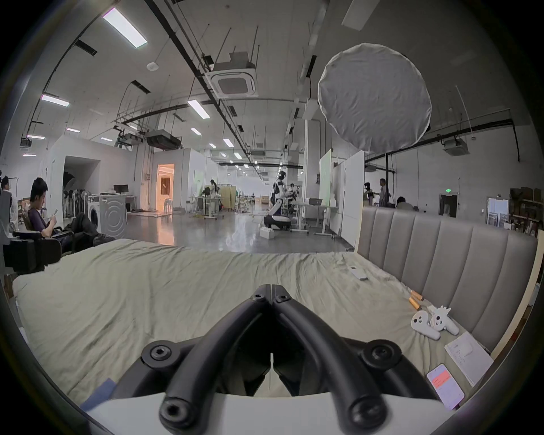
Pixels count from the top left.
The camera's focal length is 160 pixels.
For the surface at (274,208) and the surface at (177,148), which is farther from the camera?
surface at (177,148)
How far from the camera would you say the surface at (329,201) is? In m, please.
3.70
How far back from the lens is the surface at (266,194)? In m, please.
7.38
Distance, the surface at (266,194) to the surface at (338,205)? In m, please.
4.21
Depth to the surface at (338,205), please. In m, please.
3.68
